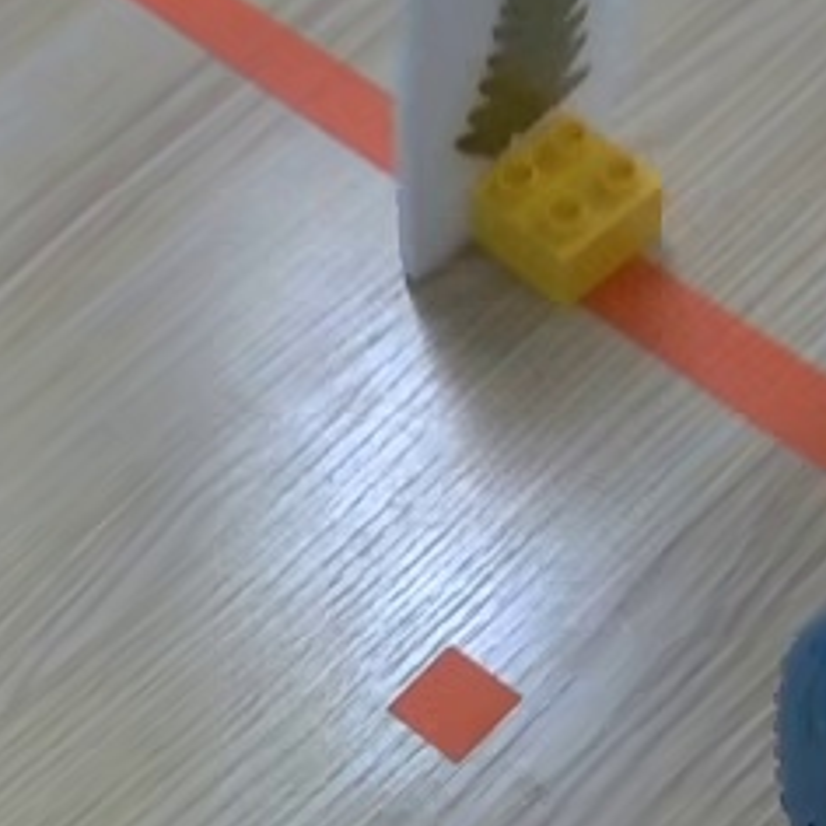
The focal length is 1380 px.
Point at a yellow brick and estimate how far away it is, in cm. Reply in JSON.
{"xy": [568, 204], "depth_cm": 31.6}
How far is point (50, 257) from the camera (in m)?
0.38
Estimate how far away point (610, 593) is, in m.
0.29
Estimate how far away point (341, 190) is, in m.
0.36
